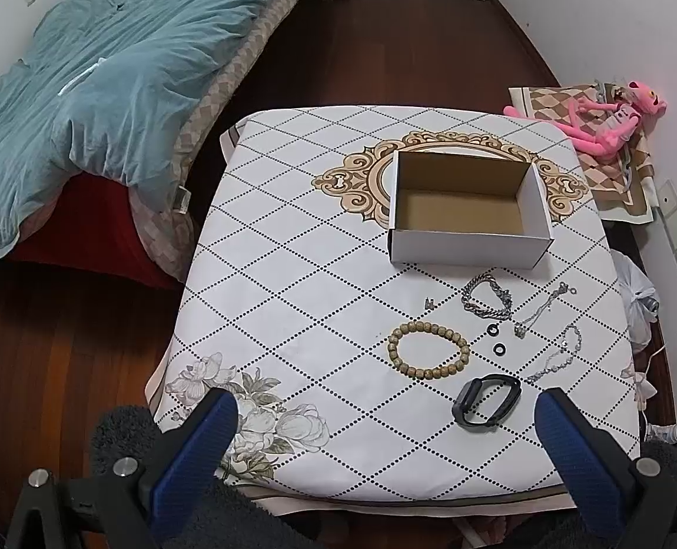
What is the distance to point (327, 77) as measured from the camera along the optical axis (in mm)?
1389

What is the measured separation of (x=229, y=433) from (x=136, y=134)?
1.785 feet

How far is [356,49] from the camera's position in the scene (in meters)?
1.500

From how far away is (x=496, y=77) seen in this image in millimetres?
1329

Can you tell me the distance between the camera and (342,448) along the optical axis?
0.336m

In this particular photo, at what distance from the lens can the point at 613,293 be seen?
371 millimetres

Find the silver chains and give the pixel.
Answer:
(488, 297)

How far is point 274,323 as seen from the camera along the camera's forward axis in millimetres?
409

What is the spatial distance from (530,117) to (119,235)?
107.8cm

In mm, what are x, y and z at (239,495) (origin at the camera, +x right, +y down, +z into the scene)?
(-109, 225, 312)

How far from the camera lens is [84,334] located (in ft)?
3.081

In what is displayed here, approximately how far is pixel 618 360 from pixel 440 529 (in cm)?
54.0

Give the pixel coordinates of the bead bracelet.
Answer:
(429, 351)

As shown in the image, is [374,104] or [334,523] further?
[374,104]

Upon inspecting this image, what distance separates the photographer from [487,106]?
1.230 m

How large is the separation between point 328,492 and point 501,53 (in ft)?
6.313

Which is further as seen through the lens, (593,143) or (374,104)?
(374,104)

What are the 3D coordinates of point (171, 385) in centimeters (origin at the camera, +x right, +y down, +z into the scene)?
(-20.2, 12.8, 38.2)

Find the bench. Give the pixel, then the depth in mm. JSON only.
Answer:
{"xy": [286, 308], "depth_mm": 415}
